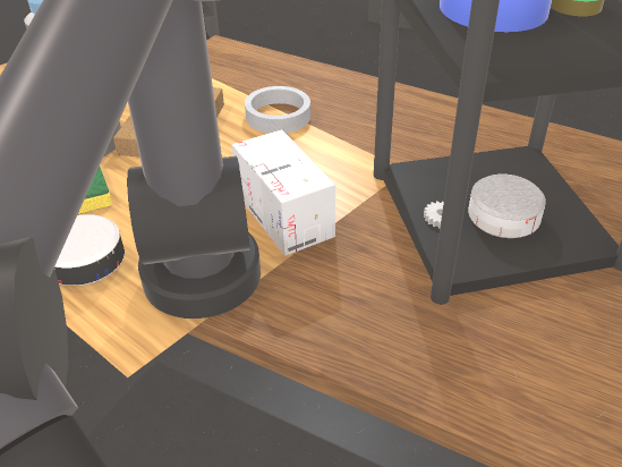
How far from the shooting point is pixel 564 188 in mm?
809

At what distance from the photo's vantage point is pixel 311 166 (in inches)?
29.59

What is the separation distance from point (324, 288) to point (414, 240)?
126 mm

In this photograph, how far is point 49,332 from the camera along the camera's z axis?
38.0 centimetres

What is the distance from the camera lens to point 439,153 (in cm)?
90.3

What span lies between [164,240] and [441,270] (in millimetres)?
270

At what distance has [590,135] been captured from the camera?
93.2cm

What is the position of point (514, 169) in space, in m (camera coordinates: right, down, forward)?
(0.265, -0.083, 0.842)

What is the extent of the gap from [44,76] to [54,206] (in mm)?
79

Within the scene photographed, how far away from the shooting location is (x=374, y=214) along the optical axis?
805 millimetres

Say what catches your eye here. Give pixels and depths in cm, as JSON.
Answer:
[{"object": "box", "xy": [286, 192], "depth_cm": 71.5}, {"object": "can", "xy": [90, 252], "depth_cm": 71.2}]

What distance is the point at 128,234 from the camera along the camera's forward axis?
2.580ft

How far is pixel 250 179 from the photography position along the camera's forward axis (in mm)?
768

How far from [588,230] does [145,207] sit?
49.1 centimetres

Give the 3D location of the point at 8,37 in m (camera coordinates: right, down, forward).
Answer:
(-0.540, -0.351, 1.236)
